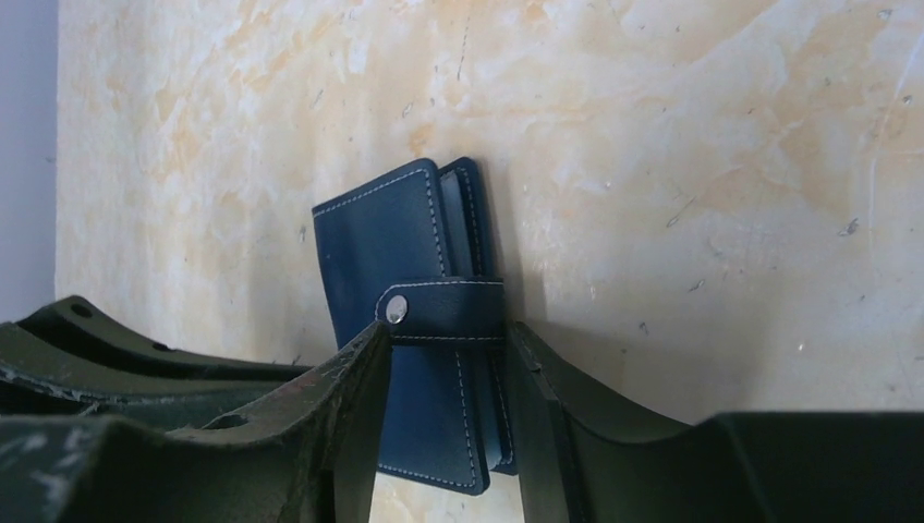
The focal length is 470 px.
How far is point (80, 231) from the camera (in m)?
0.484
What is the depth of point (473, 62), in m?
0.163
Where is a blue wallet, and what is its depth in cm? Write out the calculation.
Pixel: (402, 231)
Opposite edges: (391, 171), (452, 489)
Size in pixels = sqrt((452 - 391)^2 + (489 - 171)^2) = 324 px
Physical size: about 10.5 cm
Depth = focal length * physical size / size in pixels = 470 * 10.5 / 324 = 15.2 cm
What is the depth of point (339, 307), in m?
0.187
